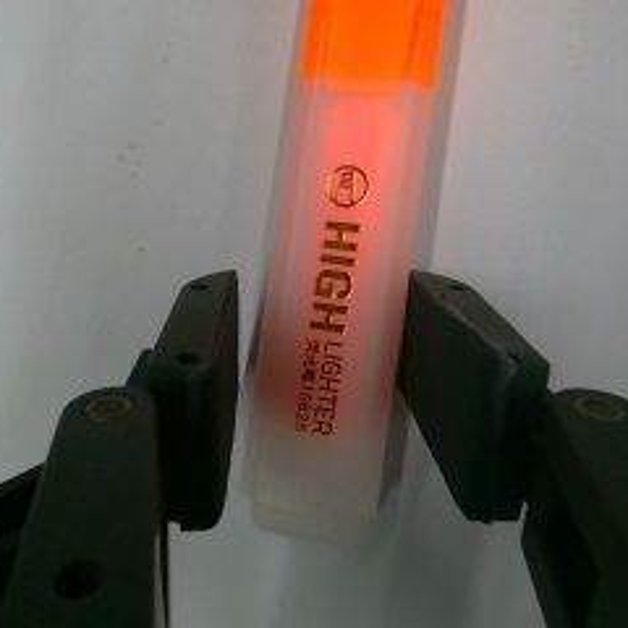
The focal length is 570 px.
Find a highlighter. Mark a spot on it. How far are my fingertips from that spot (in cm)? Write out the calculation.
Where the fingertips would meet: pixel (333, 351), depth ≈ 11.4 cm
Highlighter: pixel (320, 385), depth ≈ 9.8 cm
Ahead = object depth - fingertip depth = 9.8 - 11.4 = -1.6 cm
Right of the fingertips ≈ -0.4 cm
Down from the fingertips ≈ 0.5 cm
Total distance = √(ahead² + right² + down²) = √((-1.6)² + (-0.4)² + 0.5²) = 1.7 cm
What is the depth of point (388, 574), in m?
0.11
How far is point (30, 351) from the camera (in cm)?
12.3
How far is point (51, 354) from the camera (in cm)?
12.2
